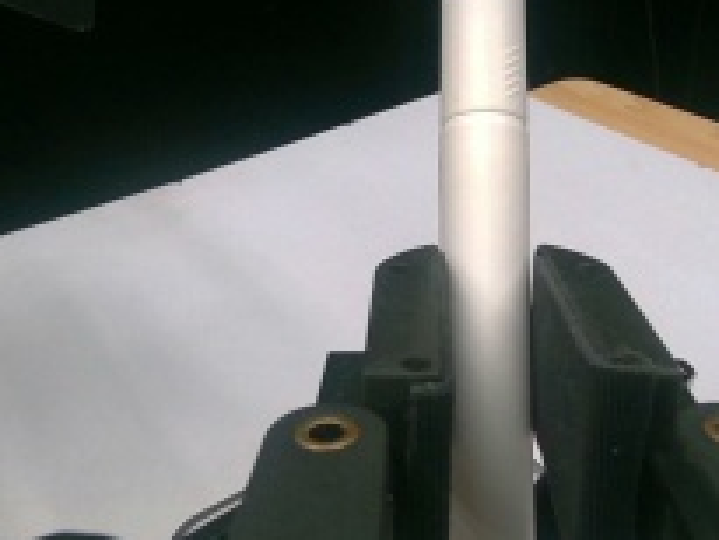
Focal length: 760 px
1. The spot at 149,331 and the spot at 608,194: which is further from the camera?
spot at 608,194
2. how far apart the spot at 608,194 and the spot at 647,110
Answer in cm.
17.4
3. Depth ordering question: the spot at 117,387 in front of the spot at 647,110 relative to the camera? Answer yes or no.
yes
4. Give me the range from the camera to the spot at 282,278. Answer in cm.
37.4
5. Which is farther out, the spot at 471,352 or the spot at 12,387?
spot at 12,387
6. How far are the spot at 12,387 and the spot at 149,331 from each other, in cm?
5.9
